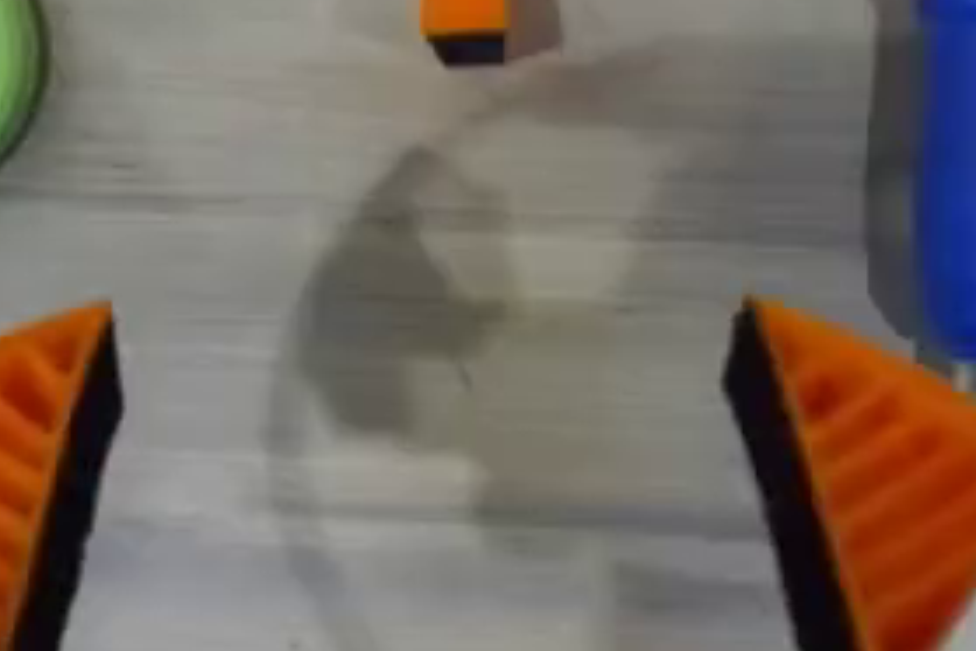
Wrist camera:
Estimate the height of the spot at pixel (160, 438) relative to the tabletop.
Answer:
0.0 cm
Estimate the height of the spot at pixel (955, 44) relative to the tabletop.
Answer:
3.5 cm
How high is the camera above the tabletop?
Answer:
38.1 cm
